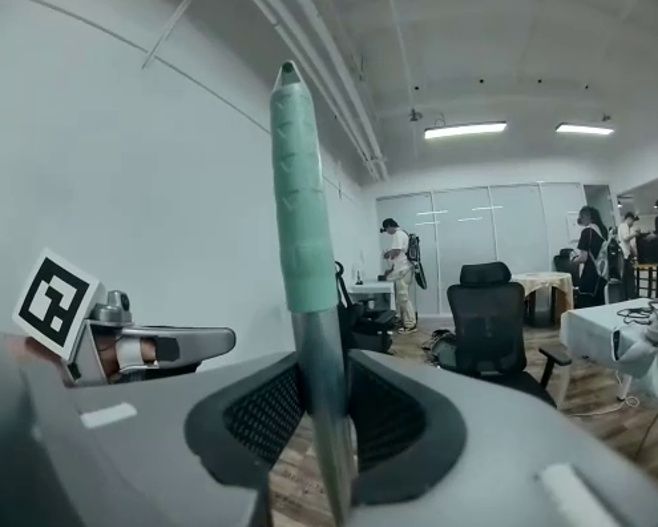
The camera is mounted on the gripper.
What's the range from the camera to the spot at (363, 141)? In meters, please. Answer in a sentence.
In camera coordinates, the spot at (363, 141) has a depth of 2.456 meters.
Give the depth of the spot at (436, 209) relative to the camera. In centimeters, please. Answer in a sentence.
The spot at (436, 209) has a depth from the camera of 339.6 centimeters.
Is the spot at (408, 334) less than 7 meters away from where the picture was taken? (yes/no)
yes
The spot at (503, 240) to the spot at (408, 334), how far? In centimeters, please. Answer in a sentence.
The real-world distance between the spot at (503, 240) and the spot at (408, 334) is approximately 244.0 centimeters.
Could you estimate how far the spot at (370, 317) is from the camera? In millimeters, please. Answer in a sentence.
Relative to the camera, the spot at (370, 317) sits at a depth of 2065 millimeters.
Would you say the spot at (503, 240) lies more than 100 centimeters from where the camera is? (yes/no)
yes
